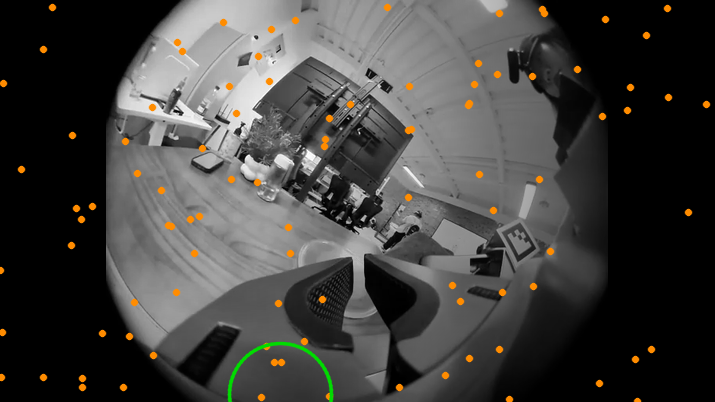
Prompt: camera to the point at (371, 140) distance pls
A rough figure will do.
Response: approx. 86 cm

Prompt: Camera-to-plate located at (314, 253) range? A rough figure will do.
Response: approx. 29 cm

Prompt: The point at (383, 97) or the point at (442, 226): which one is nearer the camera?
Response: the point at (383, 97)

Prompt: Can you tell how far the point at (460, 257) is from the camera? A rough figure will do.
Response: approx. 12 cm

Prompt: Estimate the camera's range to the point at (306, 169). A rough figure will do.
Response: approx. 207 cm

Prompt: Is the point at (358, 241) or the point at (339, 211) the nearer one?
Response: the point at (358, 241)

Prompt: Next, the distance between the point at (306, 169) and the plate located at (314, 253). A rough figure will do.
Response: approx. 209 cm

